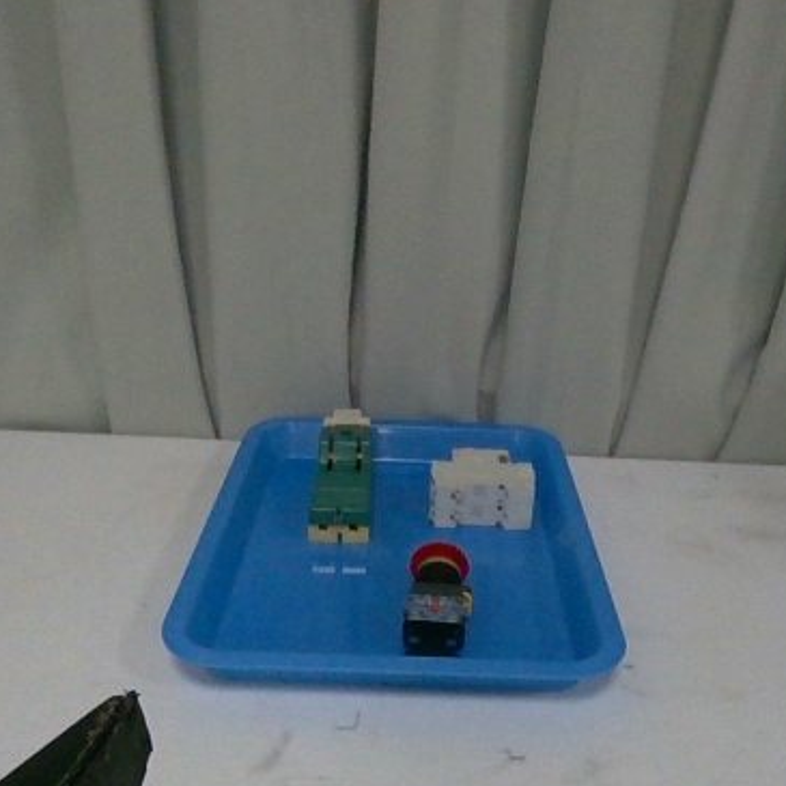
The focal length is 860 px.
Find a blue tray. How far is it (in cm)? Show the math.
Position in the image: (257, 619)
Edges: (198, 542), (598, 560)
Size in the image = sqrt((598 - 198)**2 + (560 - 542)**2) = 400 px
True size ~ 25.8 cm
Distance = focal length * true size / size in the image = 860 * 25.8 / 400 = 55.5 cm
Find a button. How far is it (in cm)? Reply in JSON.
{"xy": [438, 599], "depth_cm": 50.6}
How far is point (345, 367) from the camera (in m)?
0.702
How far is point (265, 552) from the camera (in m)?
0.606
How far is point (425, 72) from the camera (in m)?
0.564
